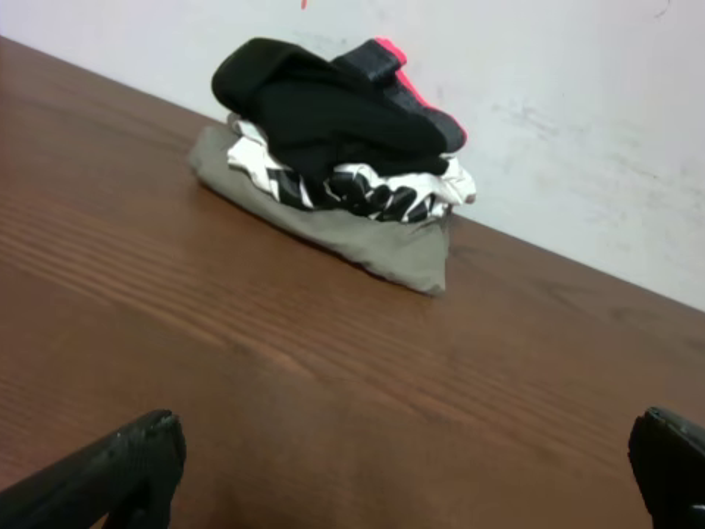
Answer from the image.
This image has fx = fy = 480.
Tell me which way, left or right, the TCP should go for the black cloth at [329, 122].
Left, as far as I can tell.
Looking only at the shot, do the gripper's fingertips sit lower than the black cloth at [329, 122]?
Yes.
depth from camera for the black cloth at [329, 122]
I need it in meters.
Estimated at 0.419 meters.
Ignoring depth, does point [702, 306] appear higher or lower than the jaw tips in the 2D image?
Point [702, 306] is higher in the 2D image.
